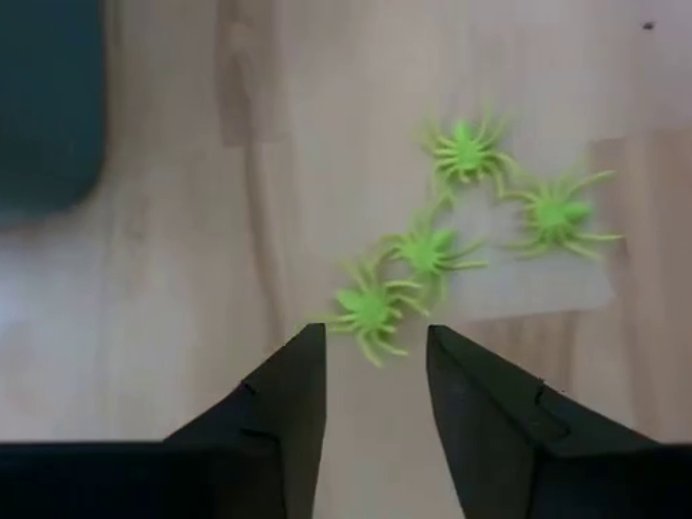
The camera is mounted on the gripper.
Seen from the camera, point (326, 216) lies further off than point (475, 408) by about 66 mm.
Taking depth into account, point (90, 348) and point (225, 368) are 46 mm apart.
The estimated depth of point (90, 348) from the camera is 148 mm.
distance from point (267, 447) to point (212, 342) is roughly 95 mm
